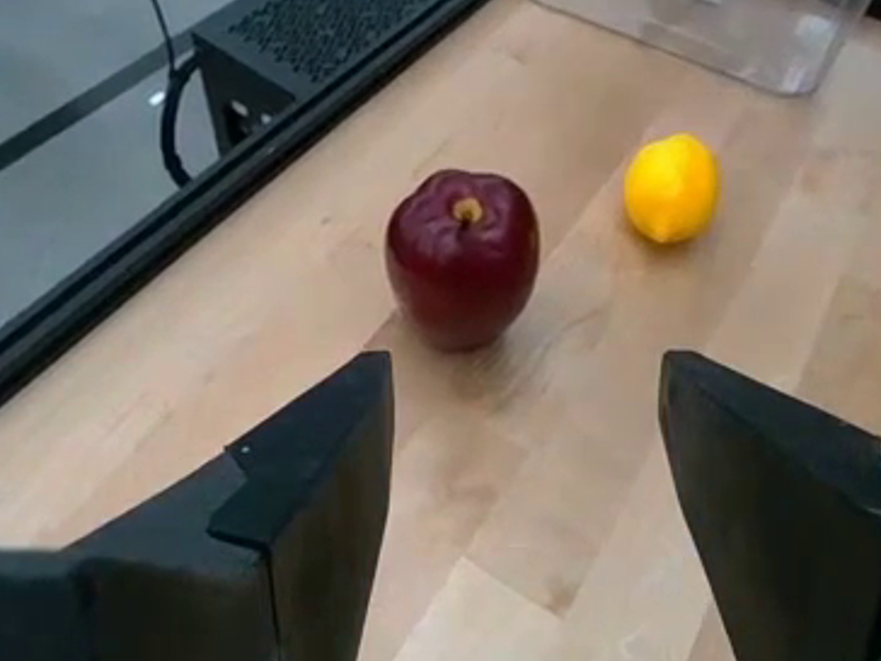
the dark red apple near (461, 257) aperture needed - 7 cm
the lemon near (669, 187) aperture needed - 5 cm
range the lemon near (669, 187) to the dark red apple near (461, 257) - 14 cm
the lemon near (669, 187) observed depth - 41 cm
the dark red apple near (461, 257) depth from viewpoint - 33 cm
